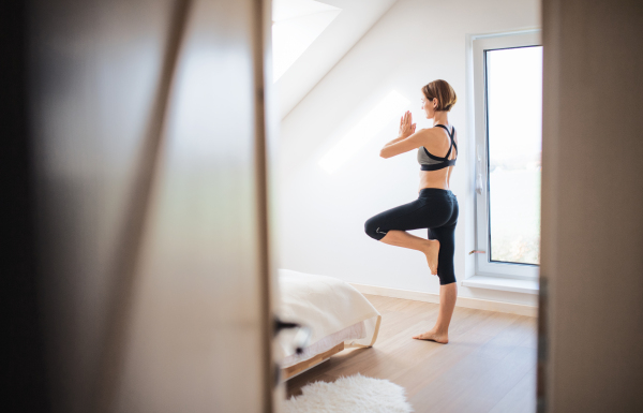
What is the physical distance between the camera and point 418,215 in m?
2.73

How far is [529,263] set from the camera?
343 centimetres

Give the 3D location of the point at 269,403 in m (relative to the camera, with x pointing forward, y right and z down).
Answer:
(0.92, -0.10, 0.40)

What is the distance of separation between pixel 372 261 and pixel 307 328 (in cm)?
308

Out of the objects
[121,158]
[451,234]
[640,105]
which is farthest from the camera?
[451,234]

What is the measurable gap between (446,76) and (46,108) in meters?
3.23

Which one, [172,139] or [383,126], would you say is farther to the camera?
[383,126]

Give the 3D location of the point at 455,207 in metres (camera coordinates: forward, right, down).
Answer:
(2.77, 0.81, 0.01)

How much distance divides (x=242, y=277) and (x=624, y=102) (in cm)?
70

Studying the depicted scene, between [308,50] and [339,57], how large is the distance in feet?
1.51

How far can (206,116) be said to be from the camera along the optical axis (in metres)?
0.88

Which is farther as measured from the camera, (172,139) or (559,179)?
(172,139)

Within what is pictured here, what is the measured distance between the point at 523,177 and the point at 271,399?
3025 mm

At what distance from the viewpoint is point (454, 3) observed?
344cm

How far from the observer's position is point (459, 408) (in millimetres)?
1913

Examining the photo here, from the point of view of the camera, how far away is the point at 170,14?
0.84 m

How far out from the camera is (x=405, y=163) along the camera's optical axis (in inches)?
147

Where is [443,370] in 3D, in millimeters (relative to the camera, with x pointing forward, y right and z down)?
(2326, 615, 829)

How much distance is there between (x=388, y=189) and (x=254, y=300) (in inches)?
118

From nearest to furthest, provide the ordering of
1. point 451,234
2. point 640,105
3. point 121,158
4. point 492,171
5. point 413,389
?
point 640,105
point 121,158
point 413,389
point 451,234
point 492,171

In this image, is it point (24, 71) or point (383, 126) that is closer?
point (24, 71)

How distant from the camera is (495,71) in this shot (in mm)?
3447

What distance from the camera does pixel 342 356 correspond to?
8.43 feet
